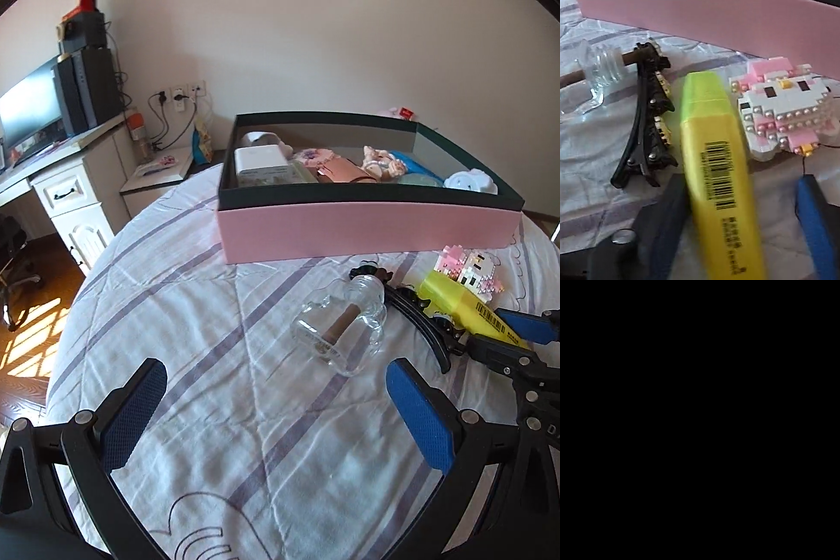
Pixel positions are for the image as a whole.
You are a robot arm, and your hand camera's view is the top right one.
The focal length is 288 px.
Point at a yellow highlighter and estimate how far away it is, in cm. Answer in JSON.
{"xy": [722, 164], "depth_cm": 10.9}
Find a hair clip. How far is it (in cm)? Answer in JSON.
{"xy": [647, 118], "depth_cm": 13.1}
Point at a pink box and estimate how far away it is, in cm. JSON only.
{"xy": [769, 25], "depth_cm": 15.0}
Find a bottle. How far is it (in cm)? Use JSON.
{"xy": [574, 86], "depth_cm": 14.5}
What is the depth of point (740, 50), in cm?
17.2
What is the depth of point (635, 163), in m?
0.12
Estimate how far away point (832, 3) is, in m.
0.13
